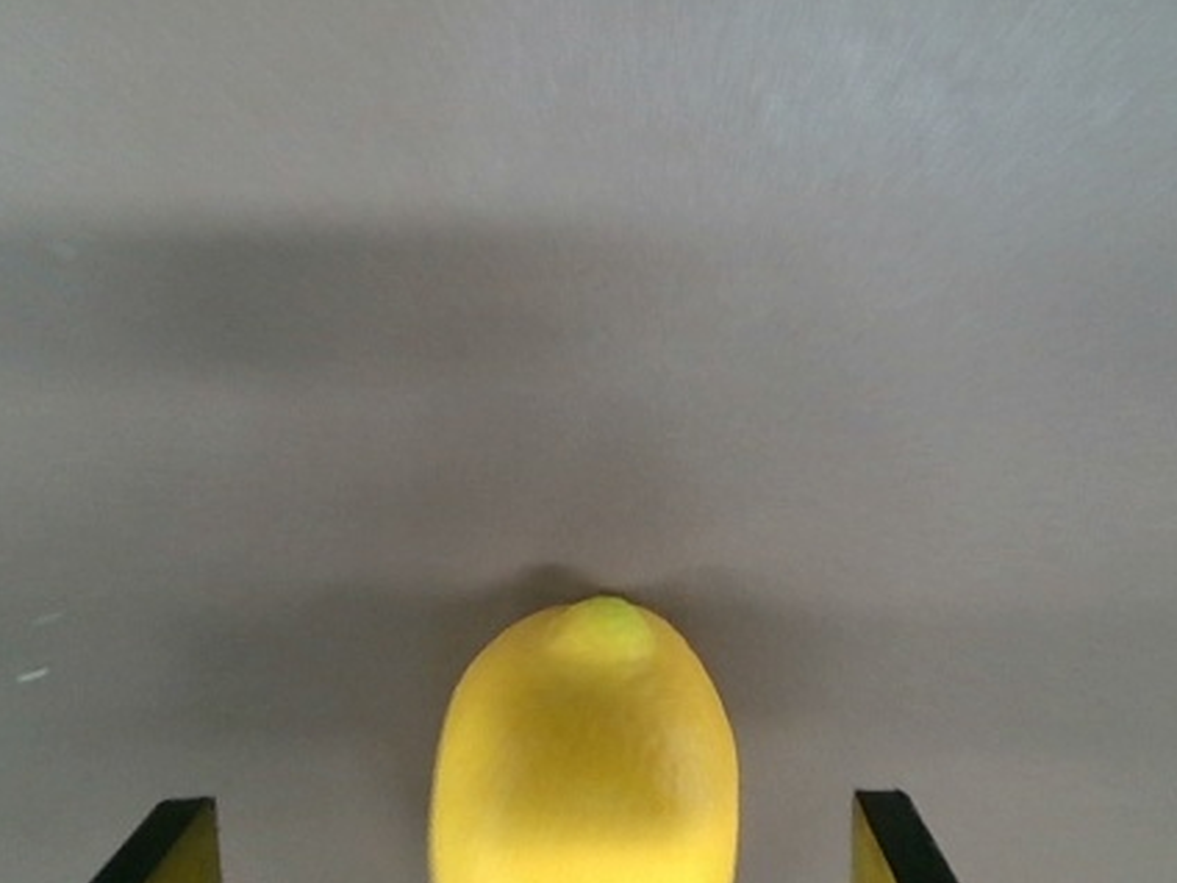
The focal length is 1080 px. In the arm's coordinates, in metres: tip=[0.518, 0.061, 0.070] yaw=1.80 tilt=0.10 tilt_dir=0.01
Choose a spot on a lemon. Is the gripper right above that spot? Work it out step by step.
Lemon: pixel (587, 851)
Where the gripper would land: (548, 715)
Error right in the picture ≈ 0.006 m
Error up in the picture ≈ -0.021 m
Picture right, in the arm's axes = (cos(yaw), sin(yaw)) = (cos(1.80), sin(1.80)) = (-0.227, 0.974)
Picture up, in the arm's axes = (-sin(yaw), cos(yaw)) = (-0.974, -0.227)
Move = error right × picture right + error up × picture up = 0.006 × (-0.227, 0.974) + (-0.021) × (-0.974, -0.227) = (0.019, 0.011) m
New position = tip + move = (0.518, 0.061) + (0.019, 0.011) = (0.537, 0.072) m
Distance to move = √(0.019² + 0.011²) = 0.022 m
Lined up (within 0.02 m)? 0.022 ≥ 0.02, so no
